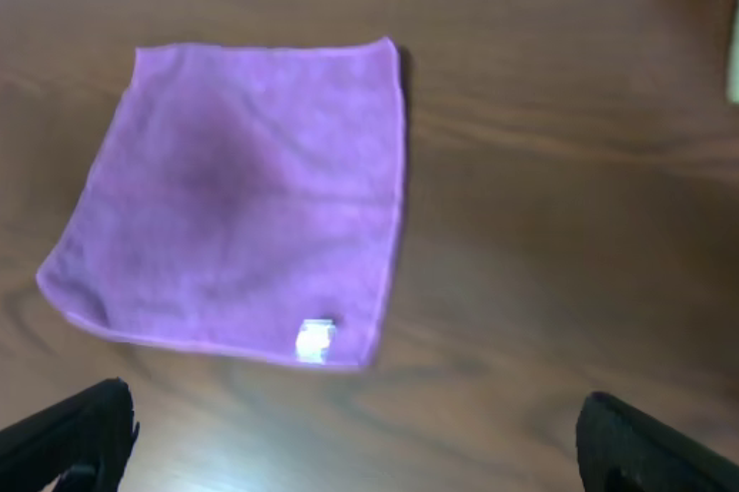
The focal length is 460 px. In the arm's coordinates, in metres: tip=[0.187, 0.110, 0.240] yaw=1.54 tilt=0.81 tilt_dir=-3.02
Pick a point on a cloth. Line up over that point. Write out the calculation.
Cloth: at (237, 207)
Going straight down, the gripper lands at: (410, 431)
Error right in the picture ≈ -0.143 m
Error up in the picture ≈ 0.182 m
Picture right, in the arm's axes = (cos(yaw), sin(yaw)) = (cos(1.54), sin(1.54)) = (0.031, 1.000)
Picture up, in the arm's axes = (-sin(yaw), cos(yaw)) = (-1.000, 0.031)
Move = error right * picture right + error up * picture up = -0.143 * (0.031, 1.000) + 0.182 * (-1.000, 0.031) = (-0.186, -0.137) m
Target = tip + move = (0.187, 0.110) + (-0.186, -0.137) = (0.001, -0.027) m
Length of the move = sqrt((-0.186)^2 + (-0.137)^2) = 0.231 m
Lined up to begin with (within 0.02 m)? 0.231 >= 0.02, so no
